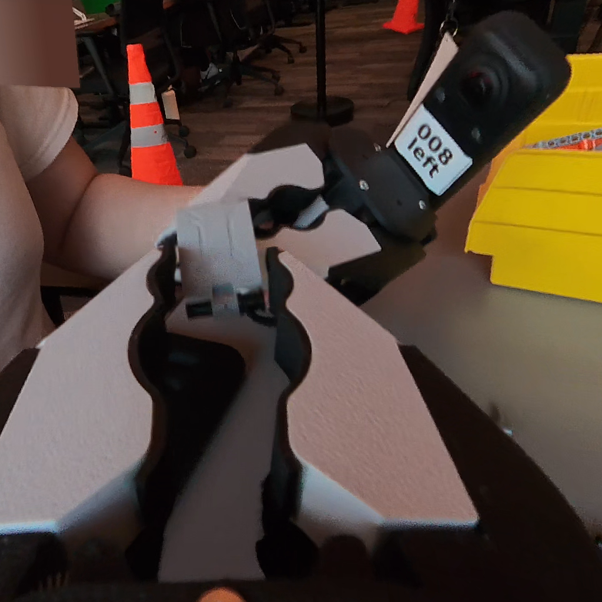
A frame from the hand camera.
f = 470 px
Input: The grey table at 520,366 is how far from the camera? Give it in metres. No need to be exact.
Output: Roughly 0.29 metres
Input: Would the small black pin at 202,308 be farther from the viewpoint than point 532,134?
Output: No
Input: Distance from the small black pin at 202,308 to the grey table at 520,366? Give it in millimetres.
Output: Roughly 221 millimetres
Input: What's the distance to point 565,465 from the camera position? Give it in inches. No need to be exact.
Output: Roughly 10 inches
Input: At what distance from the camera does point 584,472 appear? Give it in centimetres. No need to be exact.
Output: Roughly 24 centimetres
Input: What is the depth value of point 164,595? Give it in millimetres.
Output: Roughly 51 millimetres
